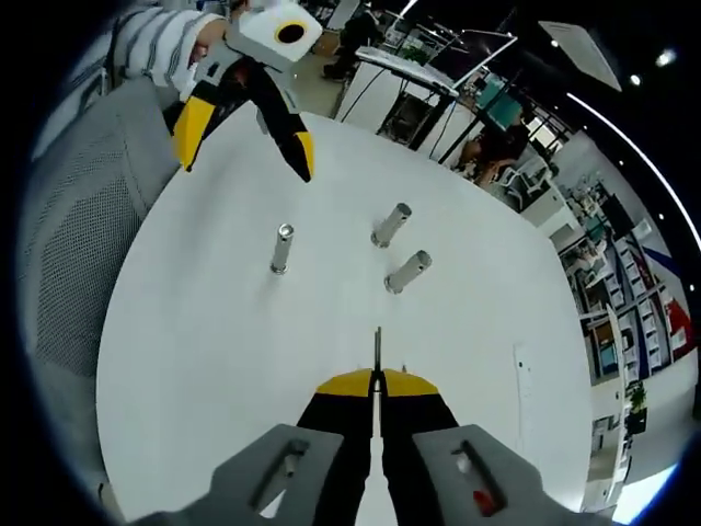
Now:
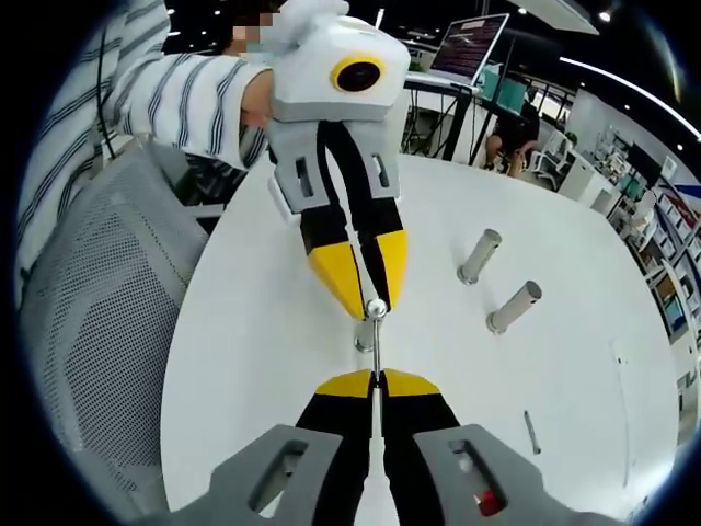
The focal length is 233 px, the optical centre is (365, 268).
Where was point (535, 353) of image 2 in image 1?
[427, 322]
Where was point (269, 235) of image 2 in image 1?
[227, 173]
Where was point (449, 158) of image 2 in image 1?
[416, 147]
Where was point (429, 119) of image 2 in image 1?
[417, 110]
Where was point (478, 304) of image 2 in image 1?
[382, 264]
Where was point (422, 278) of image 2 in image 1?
[338, 232]
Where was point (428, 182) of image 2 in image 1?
[377, 160]
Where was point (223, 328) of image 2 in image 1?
[173, 238]
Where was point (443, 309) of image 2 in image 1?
[348, 260]
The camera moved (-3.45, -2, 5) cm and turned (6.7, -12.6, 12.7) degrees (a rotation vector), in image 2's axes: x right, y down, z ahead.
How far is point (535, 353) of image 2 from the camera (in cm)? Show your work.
Same point in image 1: (427, 322)
Lens distortion: too large to triangulate
Depth ≈ 18.7 cm
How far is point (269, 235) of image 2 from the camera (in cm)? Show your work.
Same point in image 1: (227, 173)
Lens distortion: too large to triangulate
Depth ≈ 25.1 cm
